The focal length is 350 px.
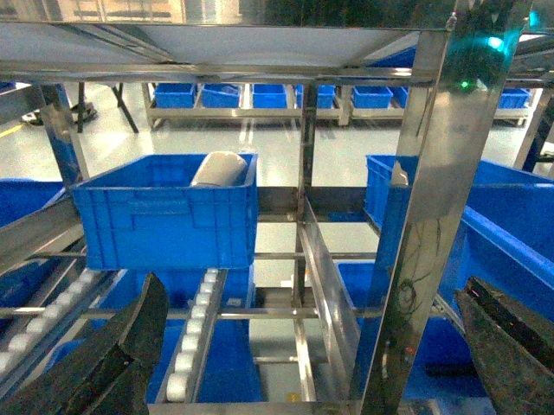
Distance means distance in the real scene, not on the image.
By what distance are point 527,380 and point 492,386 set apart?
0.015 metres

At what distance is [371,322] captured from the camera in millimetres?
294

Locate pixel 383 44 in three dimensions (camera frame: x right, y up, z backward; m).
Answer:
(0.076, 0.132, -0.268)

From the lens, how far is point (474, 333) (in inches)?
3.77

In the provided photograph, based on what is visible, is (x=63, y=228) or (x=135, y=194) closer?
(x=135, y=194)

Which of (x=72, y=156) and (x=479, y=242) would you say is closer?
(x=479, y=242)

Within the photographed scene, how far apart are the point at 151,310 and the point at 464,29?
188 millimetres

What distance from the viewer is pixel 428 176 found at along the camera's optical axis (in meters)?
0.210

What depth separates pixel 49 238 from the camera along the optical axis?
2.817 feet

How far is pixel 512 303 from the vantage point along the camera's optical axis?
3.32 inches

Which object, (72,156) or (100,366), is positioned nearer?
(100,366)

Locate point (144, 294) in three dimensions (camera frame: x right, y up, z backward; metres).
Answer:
(-0.036, -0.020, -0.088)

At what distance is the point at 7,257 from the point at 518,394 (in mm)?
932

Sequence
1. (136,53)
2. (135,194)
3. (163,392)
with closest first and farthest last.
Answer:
(136,53) < (163,392) < (135,194)

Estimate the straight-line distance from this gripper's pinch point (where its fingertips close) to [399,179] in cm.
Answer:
15.3

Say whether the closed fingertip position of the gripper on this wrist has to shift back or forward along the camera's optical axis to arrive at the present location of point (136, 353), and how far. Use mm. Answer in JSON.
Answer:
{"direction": "back", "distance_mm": 21}

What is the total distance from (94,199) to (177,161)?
41.6 cm

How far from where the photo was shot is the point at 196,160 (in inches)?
39.20

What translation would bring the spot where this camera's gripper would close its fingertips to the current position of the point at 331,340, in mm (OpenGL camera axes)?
(61, -172, -437)

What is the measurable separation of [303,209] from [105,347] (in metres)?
0.954

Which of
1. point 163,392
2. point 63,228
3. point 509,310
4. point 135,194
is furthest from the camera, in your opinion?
point 63,228

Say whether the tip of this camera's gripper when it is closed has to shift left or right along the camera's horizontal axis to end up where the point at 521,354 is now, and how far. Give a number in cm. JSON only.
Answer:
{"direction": "right", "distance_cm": 4.5}

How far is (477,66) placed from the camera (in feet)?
0.589

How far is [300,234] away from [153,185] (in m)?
0.452

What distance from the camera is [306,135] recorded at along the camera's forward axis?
0.955m

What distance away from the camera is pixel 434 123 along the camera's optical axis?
0.637ft

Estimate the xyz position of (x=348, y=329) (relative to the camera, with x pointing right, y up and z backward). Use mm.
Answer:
(88, -163, -491)
